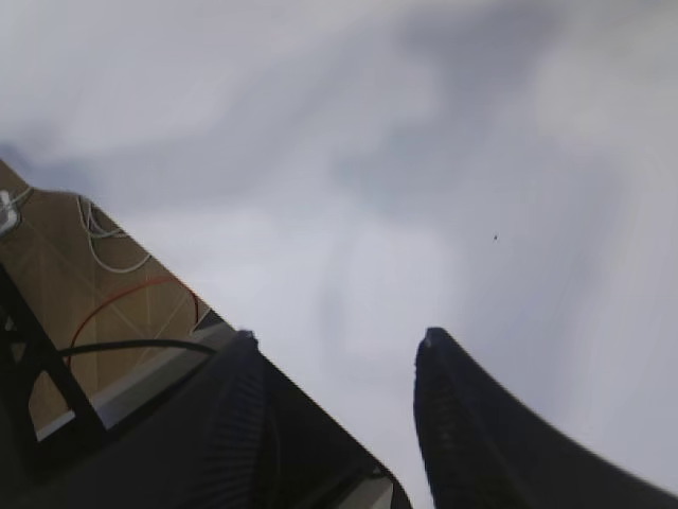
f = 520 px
Please report the distance between the lens and pixel (545,190).
=> Somewhere near 334 mm.
If I'm looking through this camera, how far away is pixel (395,167)?
=> I'd estimate 361 mm.
camera to pixel (118,317) distance pls
=> Approximately 1313 mm.
Depth of pixel (107,51) from the viewer?
=> 440 mm from the camera.
Which object has the greater depth, pixel (438,426) or pixel (465,314)?
=> I'd go with pixel (465,314).
Can you tell how far pixel (488,22) is from the camera?
=> 357 mm.
